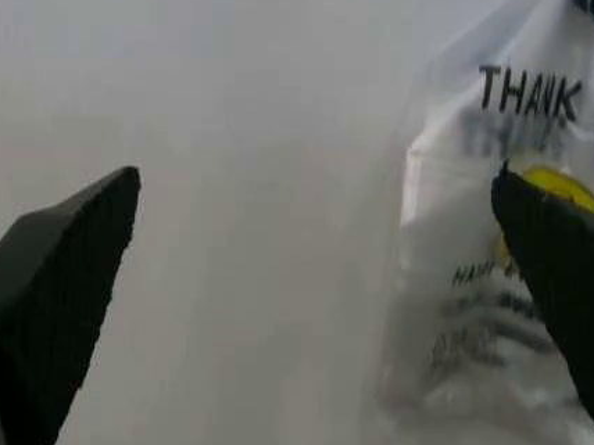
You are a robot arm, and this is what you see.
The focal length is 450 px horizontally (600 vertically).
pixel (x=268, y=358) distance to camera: 518 millimeters
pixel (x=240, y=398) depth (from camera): 533 millimeters
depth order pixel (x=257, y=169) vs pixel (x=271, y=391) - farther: pixel (x=271, y=391)
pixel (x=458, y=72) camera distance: 431 millimeters
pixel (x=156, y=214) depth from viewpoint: 466 millimeters
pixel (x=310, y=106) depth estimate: 439 millimeters
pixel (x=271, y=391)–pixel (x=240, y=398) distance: 36 millimeters
